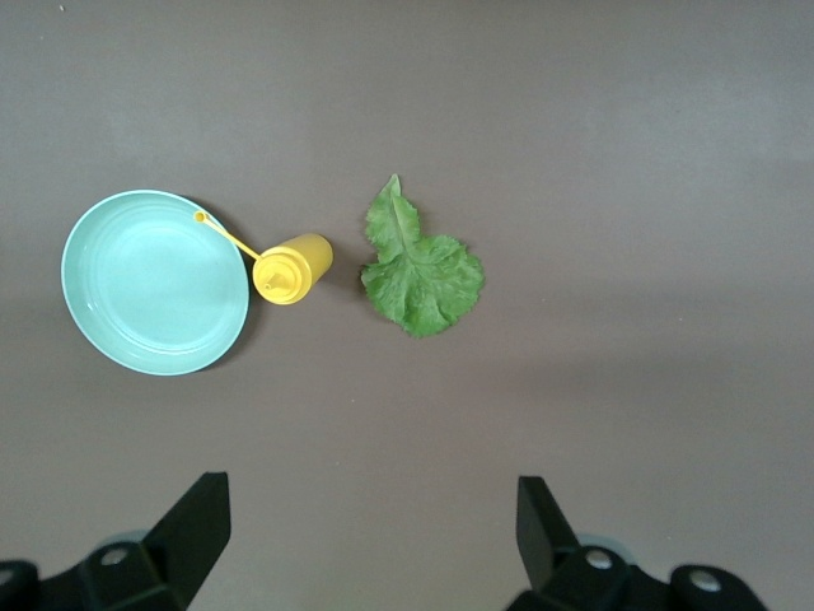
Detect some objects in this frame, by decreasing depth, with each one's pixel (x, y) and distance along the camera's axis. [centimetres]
1. turquoise plate: [155, 289]; 53.6 cm
2. green lettuce leaf: [421, 283]; 52.7 cm
3. yellow squeeze bottle: [285, 273]; 38.4 cm

